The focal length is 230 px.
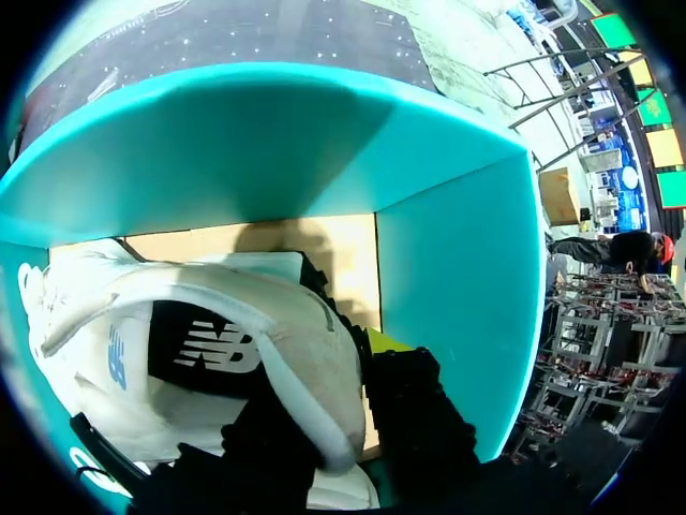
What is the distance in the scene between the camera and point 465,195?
0.308 feet

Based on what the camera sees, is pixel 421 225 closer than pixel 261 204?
No

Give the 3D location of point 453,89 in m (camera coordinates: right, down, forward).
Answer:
(0.821, -1.222, 1.313)

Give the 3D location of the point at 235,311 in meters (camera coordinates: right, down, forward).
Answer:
(-0.037, 0.021, 0.067)

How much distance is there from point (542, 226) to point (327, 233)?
0.139m

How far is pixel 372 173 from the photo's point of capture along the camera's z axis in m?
0.086

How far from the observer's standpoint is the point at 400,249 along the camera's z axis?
15.3cm

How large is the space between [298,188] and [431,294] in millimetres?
92

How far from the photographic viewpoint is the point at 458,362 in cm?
10.1

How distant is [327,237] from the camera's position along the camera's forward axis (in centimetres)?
16.9

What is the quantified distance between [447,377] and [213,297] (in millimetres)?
126

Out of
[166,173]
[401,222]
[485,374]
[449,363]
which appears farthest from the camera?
[401,222]

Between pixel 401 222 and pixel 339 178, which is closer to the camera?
pixel 339 178

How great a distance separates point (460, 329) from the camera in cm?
10.1

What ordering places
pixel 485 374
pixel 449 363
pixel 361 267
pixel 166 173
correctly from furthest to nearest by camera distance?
1. pixel 361 267
2. pixel 449 363
3. pixel 485 374
4. pixel 166 173

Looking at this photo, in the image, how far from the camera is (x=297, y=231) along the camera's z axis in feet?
0.530

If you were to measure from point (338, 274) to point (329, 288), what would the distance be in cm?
1.2

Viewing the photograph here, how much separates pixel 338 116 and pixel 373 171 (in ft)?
0.133

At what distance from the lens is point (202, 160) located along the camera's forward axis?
0.052m

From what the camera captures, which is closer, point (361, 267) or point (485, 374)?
point (485, 374)

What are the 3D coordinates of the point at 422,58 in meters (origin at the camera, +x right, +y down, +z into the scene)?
(0.582, -1.468, 1.246)

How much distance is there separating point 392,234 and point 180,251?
0.156 meters

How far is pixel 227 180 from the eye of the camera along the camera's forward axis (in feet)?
0.232
